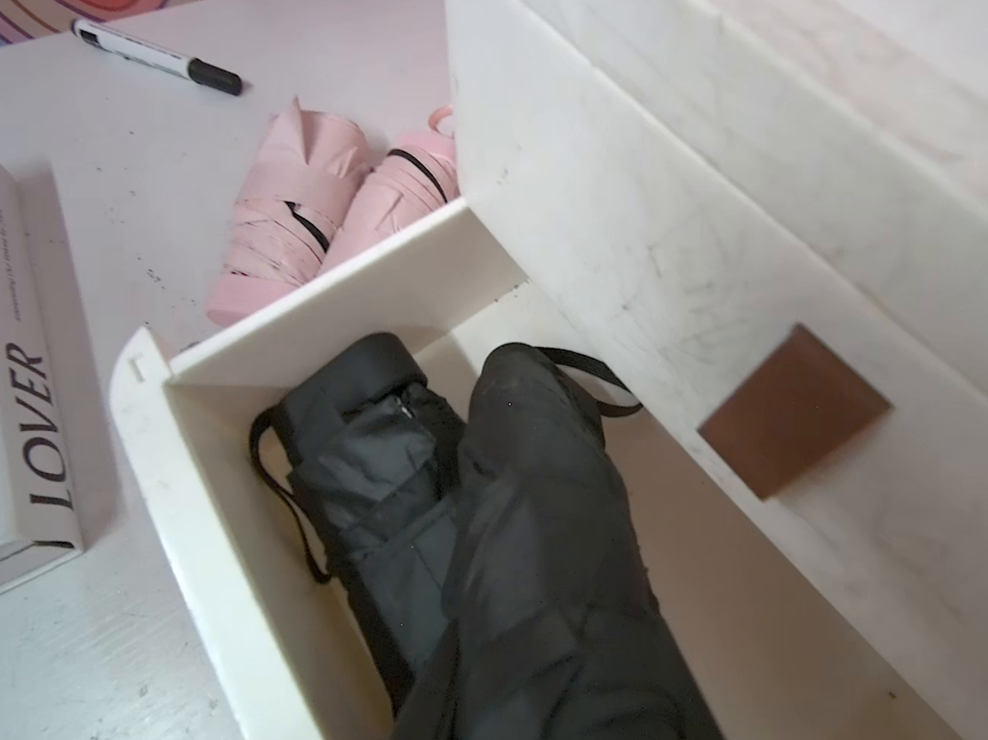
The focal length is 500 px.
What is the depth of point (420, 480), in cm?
15.6
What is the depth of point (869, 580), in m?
0.112
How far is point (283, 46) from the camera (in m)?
0.443
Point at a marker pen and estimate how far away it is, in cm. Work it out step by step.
Pixel: (97, 35)
Endpoints: (71, 26), (242, 86)
Apparent span = √((242 − 71)² + (86 − 26)²) = 181 px
Real span ≈ 14.4 cm
Depth = focal length × real span / apparent span = 500 × 14.4 / 181 = 39.8 cm
